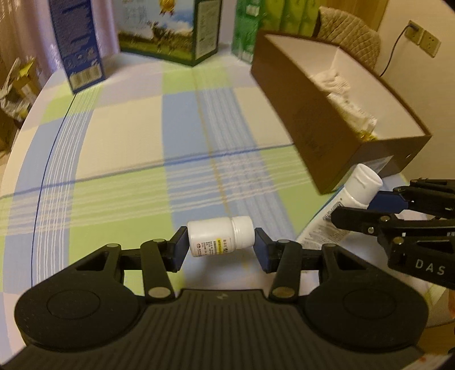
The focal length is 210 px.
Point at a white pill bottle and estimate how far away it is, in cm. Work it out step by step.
Pixel: (220, 235)
Edges: (189, 239), (254, 231)
Apparent size = sqrt((254 - 189)^2 + (239 - 231)^2) = 65 px
Physical size: about 4.5 cm
Depth = focal length * physical size / apparent size = 210 * 4.5 / 65 = 14.5 cm
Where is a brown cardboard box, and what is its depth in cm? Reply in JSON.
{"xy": [329, 148], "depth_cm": 25.4}
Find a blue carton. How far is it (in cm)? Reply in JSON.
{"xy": [79, 53], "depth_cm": 32.0}
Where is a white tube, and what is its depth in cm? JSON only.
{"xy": [364, 184], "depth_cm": 13.9}
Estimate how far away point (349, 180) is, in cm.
15.3
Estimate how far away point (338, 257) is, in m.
0.082
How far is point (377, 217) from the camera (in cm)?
12.0
